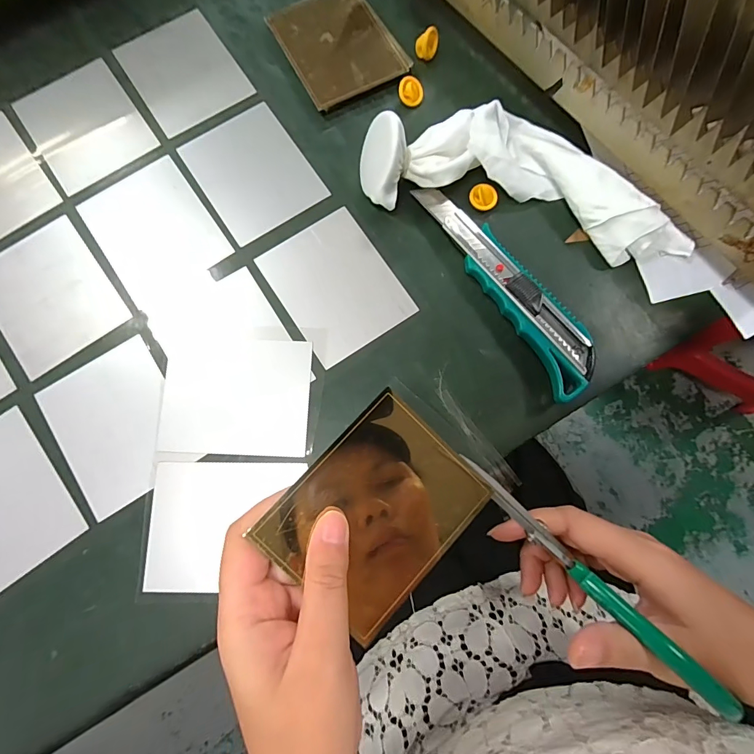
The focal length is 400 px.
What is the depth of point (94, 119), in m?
0.312
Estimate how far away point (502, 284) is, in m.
0.271
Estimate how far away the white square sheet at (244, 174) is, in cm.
30.4
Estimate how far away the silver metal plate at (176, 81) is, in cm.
32.6
